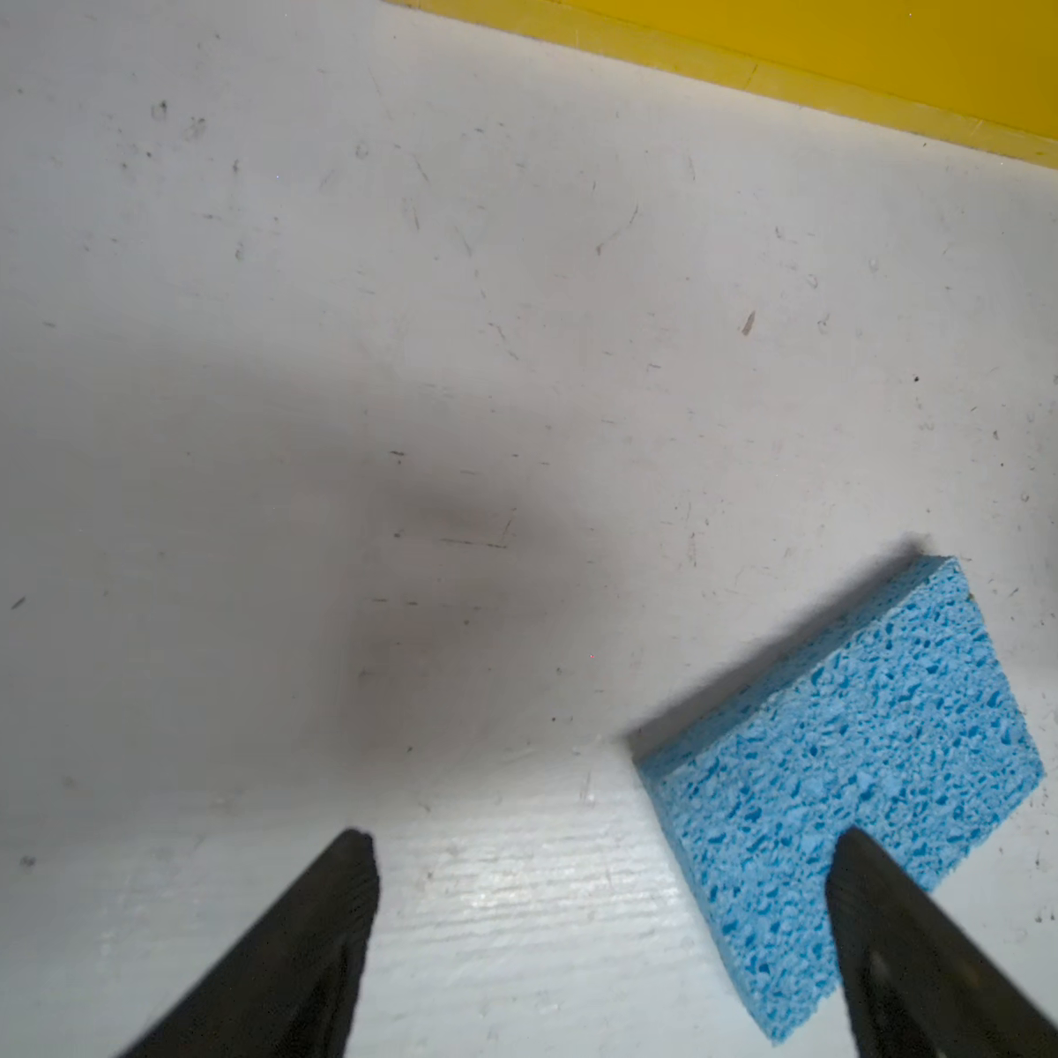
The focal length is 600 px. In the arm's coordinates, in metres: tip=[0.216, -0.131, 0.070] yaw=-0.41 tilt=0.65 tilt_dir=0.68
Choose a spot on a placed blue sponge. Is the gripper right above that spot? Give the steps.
Placed blue sponge: at (880, 736)
Spot straight below the gripper: (509, 753)
Offset right in the picture ≈ 0.108 m
Offset up in the picture ≈ -0.002 m
Picture right, in the arm's axes = (cos(yaw), sin(yaw)) = (cos(-0.41), sin(-0.41)) = (0.917, -0.399)
Picture up, in the arm's axes = (-sin(yaw), cos(yaw)) = (0.399, 0.917)
Move = offset right × picture right + offset up × picture up = 0.108 × (0.917, -0.399) + (-0.002) × (0.399, 0.917) = (0.098, -0.045) m
Target = tip + move = (0.216, -0.131) + (0.098, -0.045) = (0.314, -0.176) m
Distance to move = √(0.098² + (-0.045)²) = 0.108 m
Lined up (within 0.02 m)? 0.108 ≥ 0.02, so no
